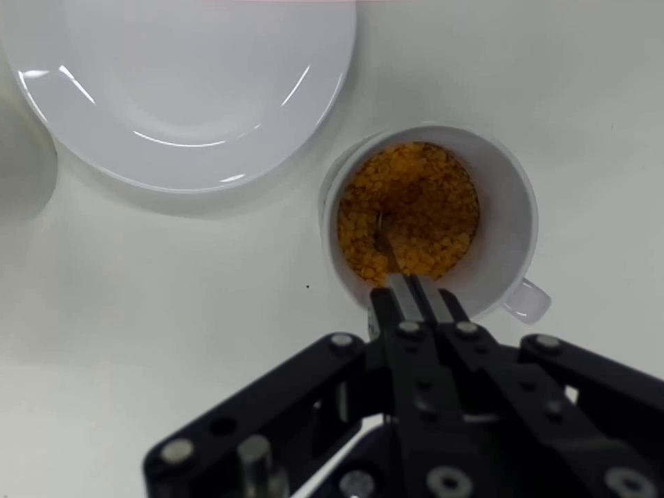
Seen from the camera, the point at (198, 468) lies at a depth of eight centimetres.
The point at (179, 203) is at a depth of twenty-eight centimetres.
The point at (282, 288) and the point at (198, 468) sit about twenty-two centimetres from each other.
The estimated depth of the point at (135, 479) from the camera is thirty-two centimetres.
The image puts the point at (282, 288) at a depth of thirty centimetres.
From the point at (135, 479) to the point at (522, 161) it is thirty-three centimetres.
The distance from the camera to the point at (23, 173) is twenty-five centimetres.
